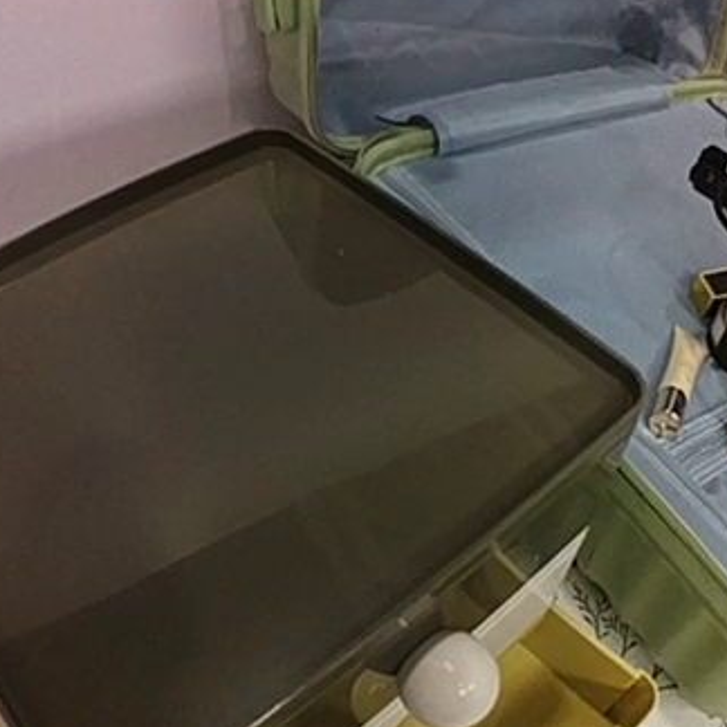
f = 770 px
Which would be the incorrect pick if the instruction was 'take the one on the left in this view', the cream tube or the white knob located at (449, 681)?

The cream tube.

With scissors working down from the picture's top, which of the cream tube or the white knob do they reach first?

The cream tube.

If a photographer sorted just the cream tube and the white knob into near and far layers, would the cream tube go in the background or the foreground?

The background.

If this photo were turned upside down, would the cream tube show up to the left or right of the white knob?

Left.

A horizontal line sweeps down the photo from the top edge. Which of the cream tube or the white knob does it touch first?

The cream tube.

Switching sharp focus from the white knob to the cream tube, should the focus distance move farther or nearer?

Farther.

